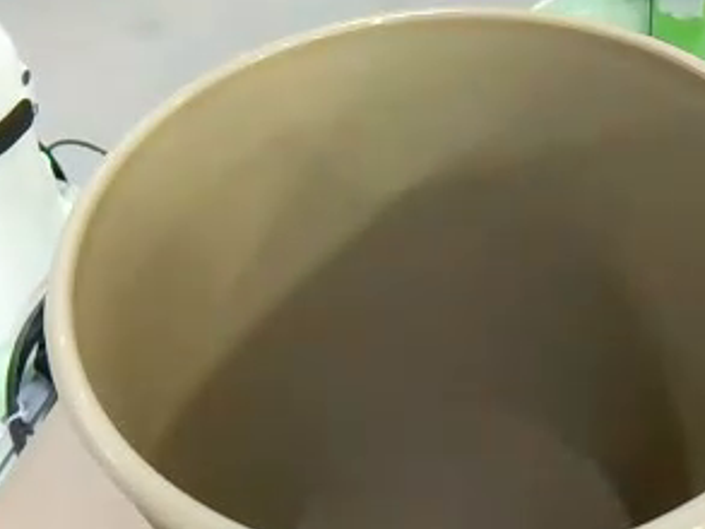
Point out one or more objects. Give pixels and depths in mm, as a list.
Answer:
- cup (467,390): 152 mm

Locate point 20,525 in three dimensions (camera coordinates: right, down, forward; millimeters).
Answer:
(-173, 131, 414)

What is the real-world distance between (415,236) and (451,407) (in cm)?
3.7

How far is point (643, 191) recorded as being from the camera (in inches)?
4.49

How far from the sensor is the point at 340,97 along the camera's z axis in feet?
0.385

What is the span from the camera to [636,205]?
11.6cm

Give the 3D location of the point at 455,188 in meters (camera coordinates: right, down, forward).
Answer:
(0.015, -0.011, 0.128)

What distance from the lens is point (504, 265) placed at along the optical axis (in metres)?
0.135

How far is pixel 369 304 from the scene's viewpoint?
139 millimetres

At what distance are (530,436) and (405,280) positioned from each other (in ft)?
0.132

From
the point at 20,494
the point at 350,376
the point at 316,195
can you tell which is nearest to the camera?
the point at 316,195

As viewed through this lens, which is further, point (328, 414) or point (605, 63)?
point (328, 414)

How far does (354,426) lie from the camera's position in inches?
5.98

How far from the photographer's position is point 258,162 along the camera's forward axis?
0.381 ft

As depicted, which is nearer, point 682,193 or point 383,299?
point 682,193

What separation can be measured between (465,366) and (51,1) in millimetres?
2533

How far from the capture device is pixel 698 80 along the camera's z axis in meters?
0.099

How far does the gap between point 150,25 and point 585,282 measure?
7.674ft
